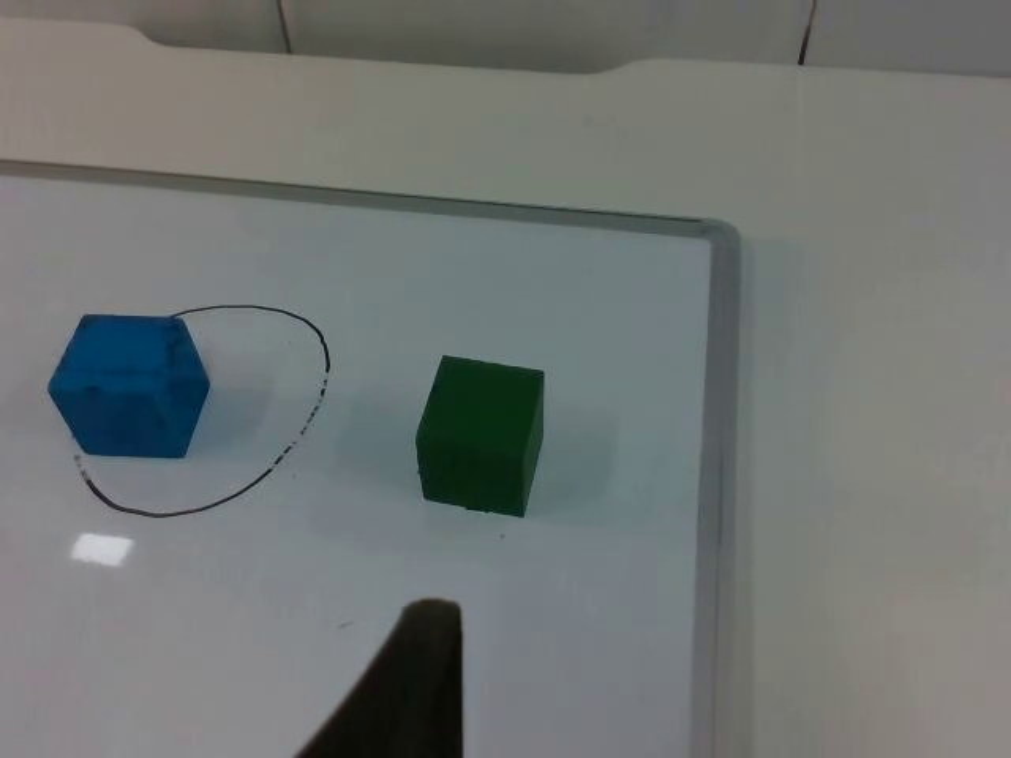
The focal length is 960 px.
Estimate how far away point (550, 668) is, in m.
0.387
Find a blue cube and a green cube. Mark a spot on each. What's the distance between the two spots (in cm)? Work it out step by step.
Blue cube: at (131, 387), depth ≈ 42.9 cm
Green cube: at (482, 435), depth ≈ 40.5 cm
Offset across the image ≈ 15.7 cm
Depth offset = 42.9 − 40.5 = 2.4 cm
Total distance = √(offset across the image² + depth offset²) = √(15.7² + 2.4²) = 15.9 cm
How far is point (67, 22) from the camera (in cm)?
77.0
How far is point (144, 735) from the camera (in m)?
0.376
